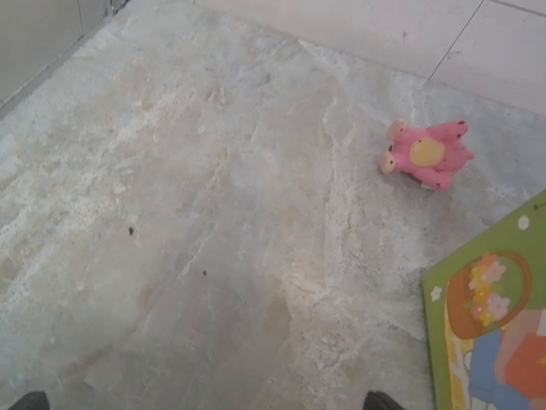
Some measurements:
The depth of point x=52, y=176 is 19 cm.
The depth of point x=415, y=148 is 27 cm.
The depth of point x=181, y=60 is 30 cm.
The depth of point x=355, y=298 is 21 cm.
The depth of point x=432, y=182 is 28 cm.
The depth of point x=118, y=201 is 20 cm.
